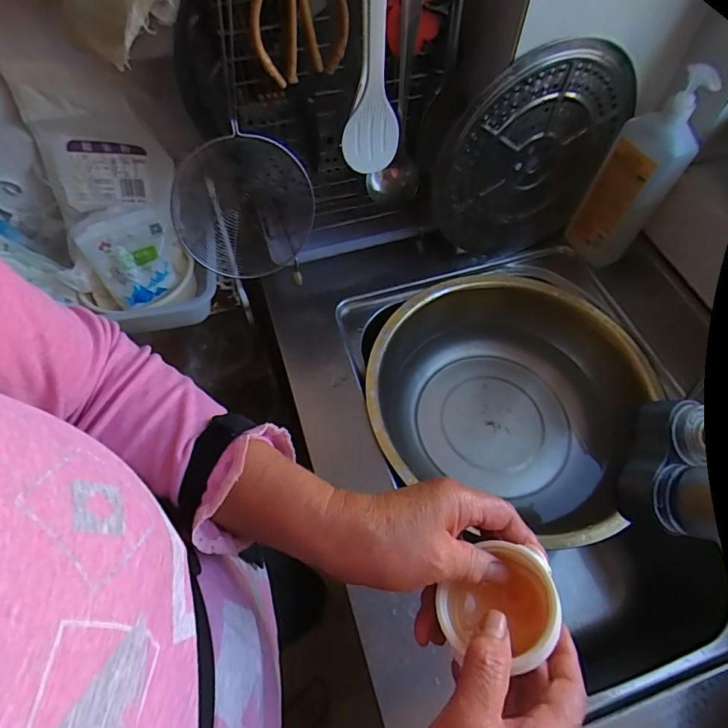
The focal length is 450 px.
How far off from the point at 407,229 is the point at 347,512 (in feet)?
1.695

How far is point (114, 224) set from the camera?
23.76 inches

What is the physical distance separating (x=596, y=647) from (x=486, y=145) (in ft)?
2.124

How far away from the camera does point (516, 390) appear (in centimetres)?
72.7

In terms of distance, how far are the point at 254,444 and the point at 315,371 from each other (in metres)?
0.325

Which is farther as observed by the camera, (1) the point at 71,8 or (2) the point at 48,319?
(1) the point at 71,8

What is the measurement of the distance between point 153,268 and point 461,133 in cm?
45.0

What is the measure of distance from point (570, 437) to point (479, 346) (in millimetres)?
196

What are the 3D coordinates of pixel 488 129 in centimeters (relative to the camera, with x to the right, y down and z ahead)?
(15.5, -29.0, 56.3)

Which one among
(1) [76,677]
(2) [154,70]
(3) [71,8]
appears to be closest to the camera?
(1) [76,677]

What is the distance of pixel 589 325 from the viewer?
2.223ft

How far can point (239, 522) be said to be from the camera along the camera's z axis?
0.968ft

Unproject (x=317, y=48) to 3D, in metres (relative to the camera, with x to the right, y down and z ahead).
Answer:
(-0.047, -0.320, 0.461)

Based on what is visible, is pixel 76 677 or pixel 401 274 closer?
pixel 76 677

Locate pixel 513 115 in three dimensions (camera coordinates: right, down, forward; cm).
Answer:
(18.5, -30.6, 56.1)

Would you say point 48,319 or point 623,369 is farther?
point 623,369

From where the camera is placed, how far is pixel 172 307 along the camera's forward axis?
621 mm

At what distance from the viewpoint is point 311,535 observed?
26.1 centimetres

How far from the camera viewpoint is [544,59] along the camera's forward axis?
0.512 m

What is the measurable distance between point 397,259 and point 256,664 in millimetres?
569

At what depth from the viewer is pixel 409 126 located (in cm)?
59.3

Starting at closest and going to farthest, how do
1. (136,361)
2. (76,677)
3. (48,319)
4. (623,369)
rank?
(76,677) < (48,319) < (136,361) < (623,369)

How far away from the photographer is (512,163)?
609 millimetres
